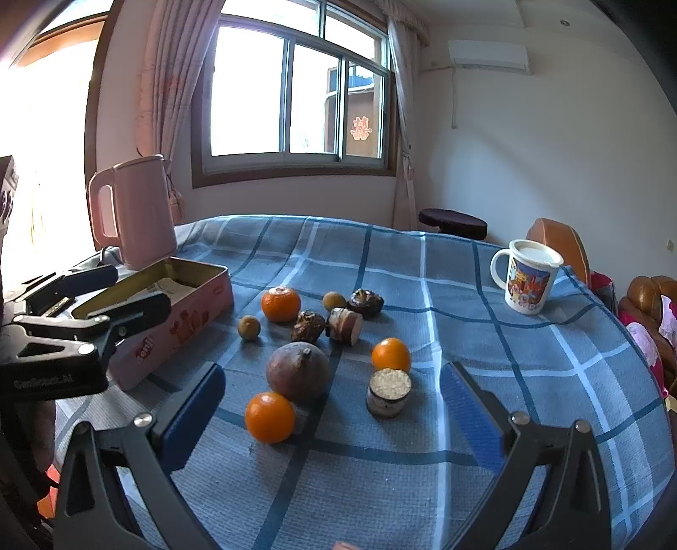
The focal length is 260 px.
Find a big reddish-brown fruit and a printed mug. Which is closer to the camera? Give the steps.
Big reddish-brown fruit: at (298, 371), depth ≈ 17.9 cm
Printed mug: at (527, 277), depth ≈ 30.2 cm
Compare the depths: 17.9 < 30.2
Closer: big reddish-brown fruit
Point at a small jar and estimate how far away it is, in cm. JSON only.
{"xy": [388, 394], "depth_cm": 17.8}
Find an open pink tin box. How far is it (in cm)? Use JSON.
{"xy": [177, 313], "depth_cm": 24.2}
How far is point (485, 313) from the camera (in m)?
0.329
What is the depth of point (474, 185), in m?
2.062
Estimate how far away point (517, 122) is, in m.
1.492
